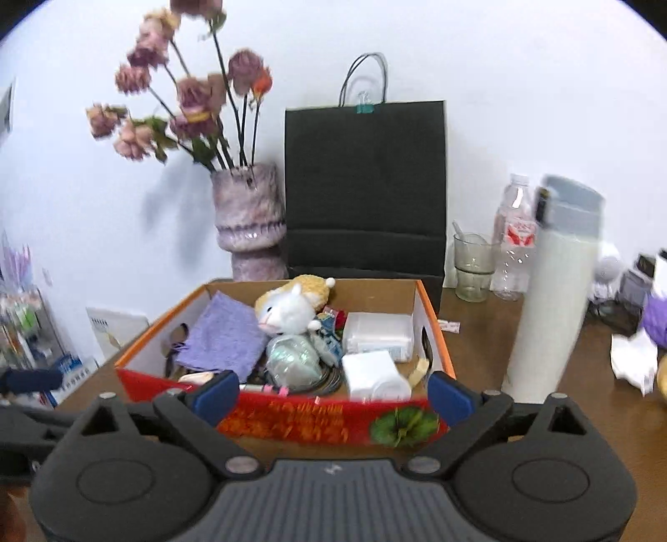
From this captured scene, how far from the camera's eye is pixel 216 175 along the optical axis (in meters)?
0.470

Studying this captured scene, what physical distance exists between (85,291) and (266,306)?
42.70 inches

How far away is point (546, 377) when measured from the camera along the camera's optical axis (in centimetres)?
24.8

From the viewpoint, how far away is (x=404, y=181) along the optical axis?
1.340 ft

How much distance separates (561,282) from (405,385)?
0.175 m

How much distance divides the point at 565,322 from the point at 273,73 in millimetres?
607

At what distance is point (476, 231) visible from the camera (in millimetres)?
527

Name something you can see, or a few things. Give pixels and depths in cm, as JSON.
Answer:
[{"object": "mottled lilac ceramic vase", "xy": [249, 221], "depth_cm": 49.7}, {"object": "solid block", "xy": [371, 375], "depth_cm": 30.8}, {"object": "brown wooden table", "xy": [480, 334], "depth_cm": 41.9}, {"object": "nubbly purple cloth", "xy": [227, 338], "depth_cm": 37.0}]

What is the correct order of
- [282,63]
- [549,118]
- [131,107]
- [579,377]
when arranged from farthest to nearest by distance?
[131,107] → [282,63] → [549,118] → [579,377]

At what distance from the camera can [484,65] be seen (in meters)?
0.373

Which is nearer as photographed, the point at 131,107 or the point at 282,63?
the point at 282,63

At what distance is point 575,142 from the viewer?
0.379 m

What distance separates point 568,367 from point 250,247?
529mm

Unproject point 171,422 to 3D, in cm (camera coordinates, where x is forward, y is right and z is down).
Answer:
(6.8, -4.2, 3.2)

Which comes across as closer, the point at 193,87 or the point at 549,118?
the point at 193,87

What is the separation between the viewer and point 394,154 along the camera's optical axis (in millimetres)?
394

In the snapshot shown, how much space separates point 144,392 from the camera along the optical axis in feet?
0.853

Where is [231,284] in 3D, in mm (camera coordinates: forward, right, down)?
(454, -159, -24)
